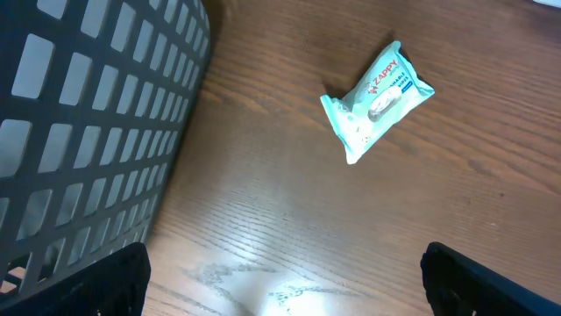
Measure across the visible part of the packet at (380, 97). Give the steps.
Actual size ~ 10.5 cm
Edges: (335, 132), (415, 71)
Apparent size = sqrt((415 - 335)**2 + (132 - 71)**2) = 101 px
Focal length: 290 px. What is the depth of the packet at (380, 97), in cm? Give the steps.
Distance = focal length * actual size / apparent size = 290 * 10.5 / 101 = 30.1 cm
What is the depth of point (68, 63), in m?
0.134
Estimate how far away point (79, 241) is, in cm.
19.6
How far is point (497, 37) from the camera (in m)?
0.324
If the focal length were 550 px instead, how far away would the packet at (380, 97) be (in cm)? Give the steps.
Distance = focal length * actual size / apparent size = 550 * 10.5 / 101 = 57.2 cm
